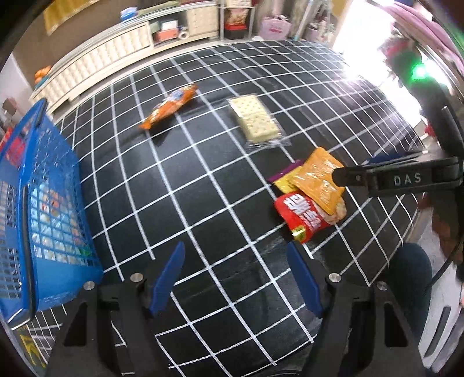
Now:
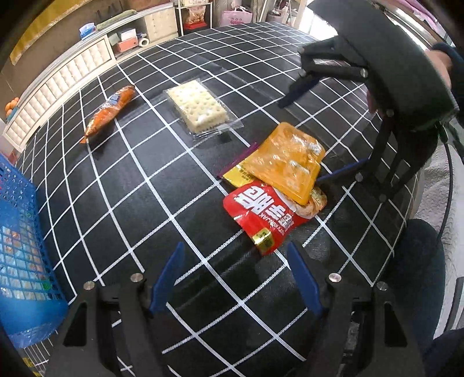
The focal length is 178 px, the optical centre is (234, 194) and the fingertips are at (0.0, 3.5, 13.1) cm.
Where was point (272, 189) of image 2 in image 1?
[309, 198]
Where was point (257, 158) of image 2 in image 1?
[300, 174]
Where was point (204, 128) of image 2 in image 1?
[261, 140]
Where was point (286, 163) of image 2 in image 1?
[321, 182]
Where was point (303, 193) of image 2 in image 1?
[331, 205]
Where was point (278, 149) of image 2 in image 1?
[315, 169]
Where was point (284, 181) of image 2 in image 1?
[318, 194]
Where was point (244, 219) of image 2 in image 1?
[288, 216]
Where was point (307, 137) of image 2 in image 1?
[337, 162]
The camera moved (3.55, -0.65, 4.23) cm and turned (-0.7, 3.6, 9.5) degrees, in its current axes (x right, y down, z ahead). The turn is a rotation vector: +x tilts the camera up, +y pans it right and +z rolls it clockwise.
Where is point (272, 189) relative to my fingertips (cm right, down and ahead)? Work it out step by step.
In image 1: (309, 198)
Lens distortion: too large to triangulate
Estimated depth ≈ 13.8 cm
Right of the camera = (x − centre x) × depth ÷ focal length = (272 − 234) × 13.8 ÷ 178 = 2.9 cm
Down from the camera = (y − centre y) × depth ÷ focal length = (189 − 194) × 13.8 ÷ 178 = -0.4 cm
Offset = (right, down, depth) − fingertips = (2.9, -0.4, 13.8) − (0.0, 3.5, 13.1) = (2.9, -3.9, 0.7) cm
Between the fingers? no
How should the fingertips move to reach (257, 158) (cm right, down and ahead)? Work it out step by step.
In image 1: (300, 174)
Lens distortion: too large to triangulate
Estimated depth ≈ 15.0 cm
Right of the camera = (x − centre x) × depth ÷ focal length = (257 − 234) × 15.0 ÷ 178 = 1.9 cm
Down from the camera = (y − centre y) × depth ÷ focal length = (158 − 194) × 15.0 ÷ 178 = -3.0 cm
Offset = (right, down, depth) − fingertips = (1.9, -3.0, 15.0) − (0.0, 3.5, 13.1) = (1.9, -6.5, 1.9) cm
Between the fingers? no
